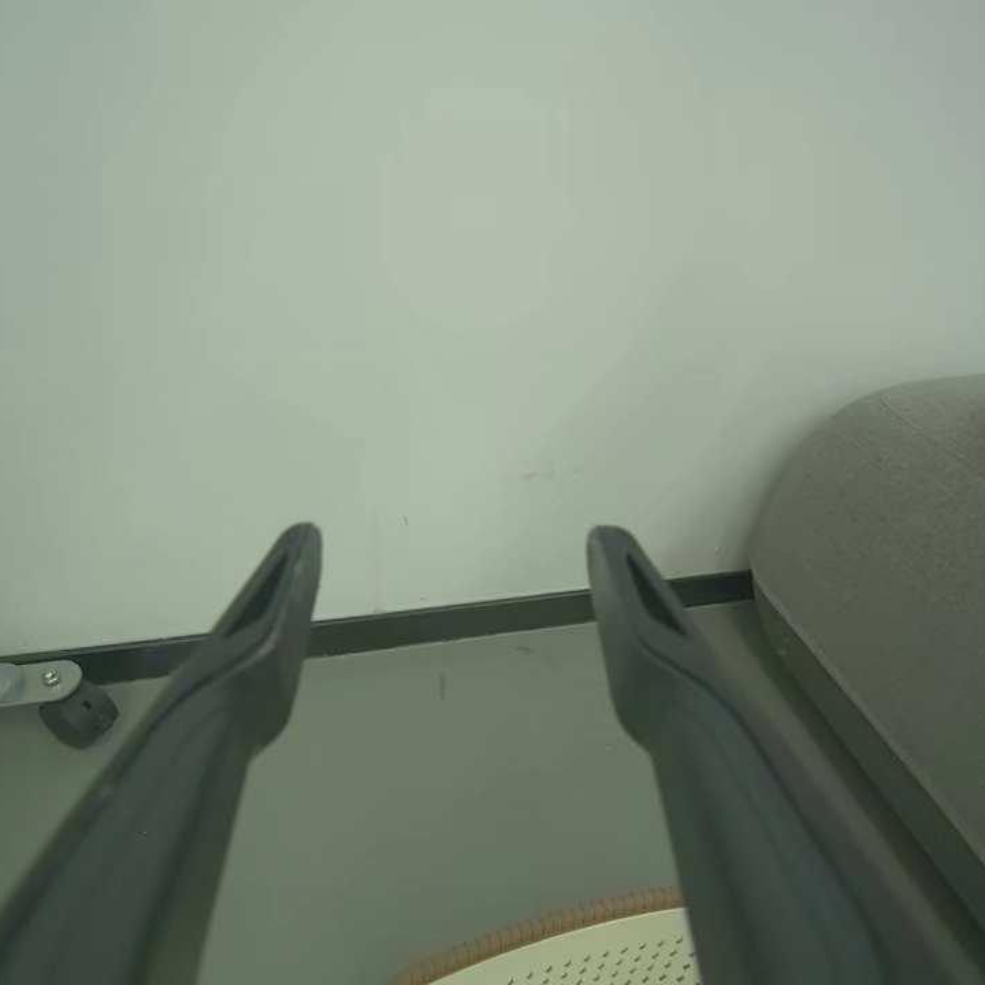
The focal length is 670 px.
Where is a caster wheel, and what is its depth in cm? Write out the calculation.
Position in the image: (78, 716)
Opposite edges: (53, 734), (109, 696)
Span in the image = sqrt((109 - 53)**2 + (734 - 696)**2) = 68 px
Physical span ~ 5.6 cm
Depth = focal length * physical span / span in the image = 670 * 5.6 / 68 = 55.2 cm
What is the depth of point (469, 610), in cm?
72.2
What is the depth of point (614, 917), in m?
0.40
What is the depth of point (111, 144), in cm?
40.2
